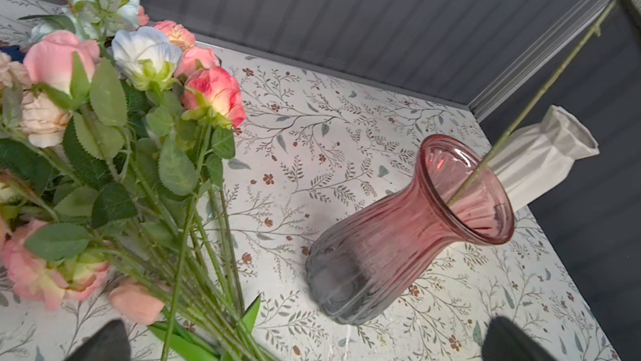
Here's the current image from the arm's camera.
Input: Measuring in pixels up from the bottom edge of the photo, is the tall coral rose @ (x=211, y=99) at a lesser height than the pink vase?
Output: no
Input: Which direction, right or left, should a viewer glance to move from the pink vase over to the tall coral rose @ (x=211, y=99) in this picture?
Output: left
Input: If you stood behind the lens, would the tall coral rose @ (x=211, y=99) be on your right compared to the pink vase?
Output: no
